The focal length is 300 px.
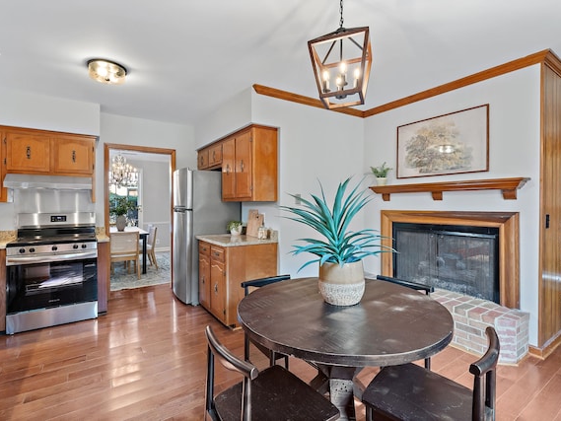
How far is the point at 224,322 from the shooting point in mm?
3261

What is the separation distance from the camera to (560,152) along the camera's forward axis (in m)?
2.93

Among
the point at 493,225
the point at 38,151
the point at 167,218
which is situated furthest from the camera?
the point at 167,218

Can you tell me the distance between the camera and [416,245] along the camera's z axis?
3688mm

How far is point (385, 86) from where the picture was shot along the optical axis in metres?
3.37

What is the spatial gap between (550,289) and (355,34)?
2.96 metres

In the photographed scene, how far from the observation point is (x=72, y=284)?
334cm

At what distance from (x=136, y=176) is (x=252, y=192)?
19.5 ft

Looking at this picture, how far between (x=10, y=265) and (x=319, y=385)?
10.7ft

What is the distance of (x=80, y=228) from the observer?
385 centimetres

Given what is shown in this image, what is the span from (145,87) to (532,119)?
12.5 feet

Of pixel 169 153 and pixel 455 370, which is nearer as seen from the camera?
pixel 455 370

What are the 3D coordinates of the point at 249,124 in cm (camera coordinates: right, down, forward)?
(-34, -95, 334)

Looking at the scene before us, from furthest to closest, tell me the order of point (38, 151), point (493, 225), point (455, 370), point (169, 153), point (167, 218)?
point (167, 218)
point (169, 153)
point (38, 151)
point (493, 225)
point (455, 370)

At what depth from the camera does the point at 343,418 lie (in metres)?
1.59

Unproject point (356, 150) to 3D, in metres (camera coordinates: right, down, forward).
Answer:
(1.05, -0.84, 4.23)

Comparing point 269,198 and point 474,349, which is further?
point 269,198

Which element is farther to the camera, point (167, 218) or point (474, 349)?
point (167, 218)

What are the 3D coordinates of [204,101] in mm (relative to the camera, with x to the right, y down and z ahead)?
(-951, -1367, 3741)

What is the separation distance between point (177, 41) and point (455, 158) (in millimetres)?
2950

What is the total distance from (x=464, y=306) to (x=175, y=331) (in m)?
2.89

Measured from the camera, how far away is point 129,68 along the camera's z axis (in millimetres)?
2865

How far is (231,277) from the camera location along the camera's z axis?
3183 mm
